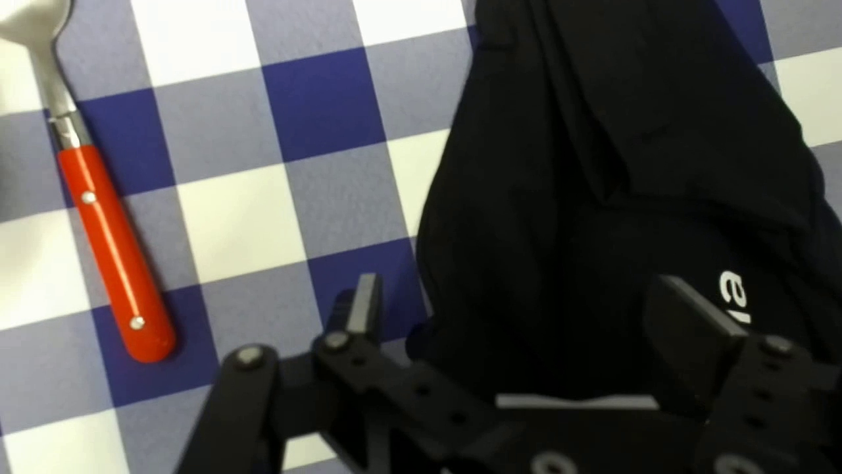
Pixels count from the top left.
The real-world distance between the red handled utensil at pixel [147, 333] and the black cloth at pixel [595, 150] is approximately 17.5 cm.
